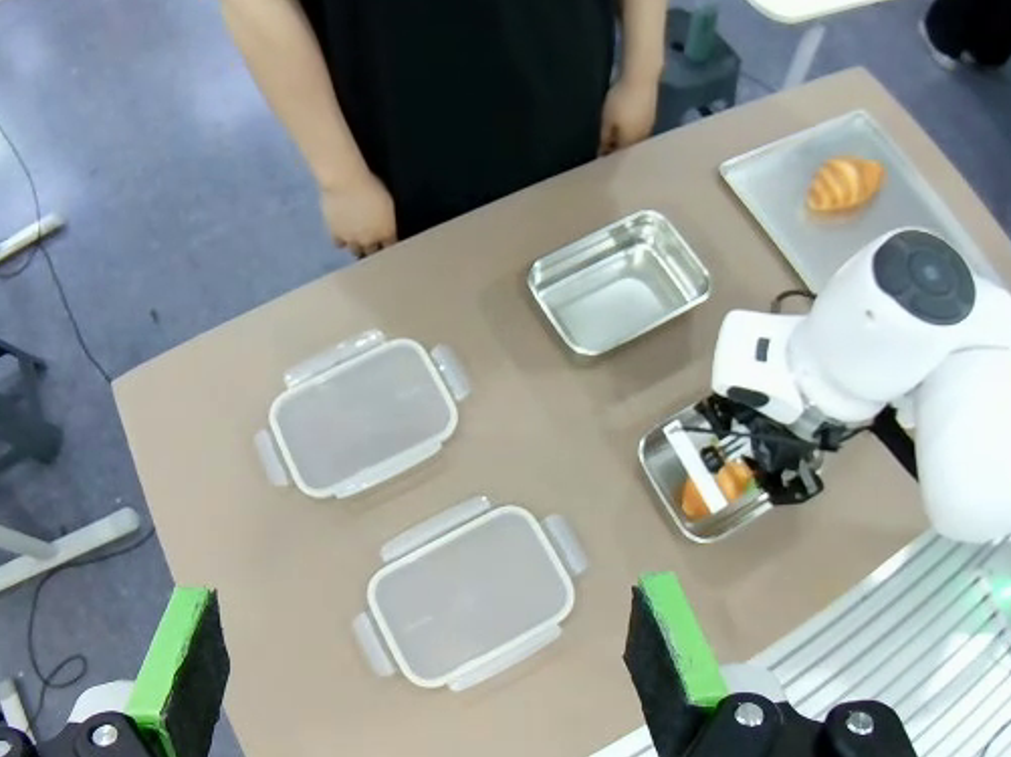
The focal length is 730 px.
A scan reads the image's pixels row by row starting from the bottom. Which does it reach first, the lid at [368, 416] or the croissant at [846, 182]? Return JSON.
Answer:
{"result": "the lid"}
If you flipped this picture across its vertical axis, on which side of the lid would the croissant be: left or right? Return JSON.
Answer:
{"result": "left"}
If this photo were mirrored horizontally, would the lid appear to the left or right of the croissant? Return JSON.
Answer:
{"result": "right"}
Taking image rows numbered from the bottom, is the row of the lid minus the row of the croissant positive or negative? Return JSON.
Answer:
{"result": "negative"}
